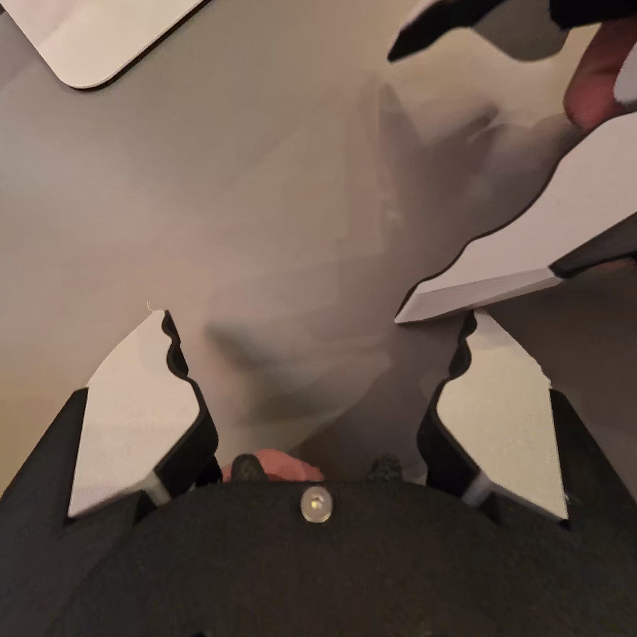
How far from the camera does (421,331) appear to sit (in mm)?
135

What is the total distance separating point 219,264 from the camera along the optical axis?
154mm

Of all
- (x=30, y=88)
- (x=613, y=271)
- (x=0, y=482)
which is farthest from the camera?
(x=30, y=88)

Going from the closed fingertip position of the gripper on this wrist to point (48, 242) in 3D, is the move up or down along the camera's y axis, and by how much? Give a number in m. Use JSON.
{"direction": "up", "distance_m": 0.038}

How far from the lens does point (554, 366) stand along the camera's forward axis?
0.125 m

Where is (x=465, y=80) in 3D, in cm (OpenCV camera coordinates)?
(8.3, -13.4, 15.1)

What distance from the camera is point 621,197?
67 millimetres

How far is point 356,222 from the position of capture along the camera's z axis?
0.485 feet

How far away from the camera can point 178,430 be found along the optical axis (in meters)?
0.065

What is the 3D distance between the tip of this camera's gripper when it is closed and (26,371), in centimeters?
18.0

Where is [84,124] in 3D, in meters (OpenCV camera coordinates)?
(-0.157, -0.131, 0.180)

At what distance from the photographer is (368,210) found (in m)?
0.148

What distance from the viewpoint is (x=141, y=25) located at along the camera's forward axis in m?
0.182

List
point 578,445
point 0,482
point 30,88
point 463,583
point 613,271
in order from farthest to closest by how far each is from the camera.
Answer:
point 30,88 → point 0,482 → point 613,271 → point 578,445 → point 463,583

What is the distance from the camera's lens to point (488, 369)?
83mm

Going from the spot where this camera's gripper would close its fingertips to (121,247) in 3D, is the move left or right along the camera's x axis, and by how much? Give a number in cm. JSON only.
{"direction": "left", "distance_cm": 12.1}

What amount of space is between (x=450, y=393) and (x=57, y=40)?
0.331 m

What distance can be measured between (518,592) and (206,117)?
23.4 cm

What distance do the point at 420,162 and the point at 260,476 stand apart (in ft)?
0.543

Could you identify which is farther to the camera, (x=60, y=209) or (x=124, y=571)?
(x=60, y=209)

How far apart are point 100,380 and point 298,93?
185 mm

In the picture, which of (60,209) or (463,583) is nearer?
(463,583)

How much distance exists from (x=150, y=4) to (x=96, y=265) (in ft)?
0.607

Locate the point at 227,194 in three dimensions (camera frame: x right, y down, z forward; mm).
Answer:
(-54, -74, 160)

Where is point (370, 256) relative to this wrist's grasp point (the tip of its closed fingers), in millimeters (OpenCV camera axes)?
(28, -23, 2)

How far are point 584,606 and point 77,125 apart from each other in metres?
0.303

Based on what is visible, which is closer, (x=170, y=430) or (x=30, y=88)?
(x=170, y=430)
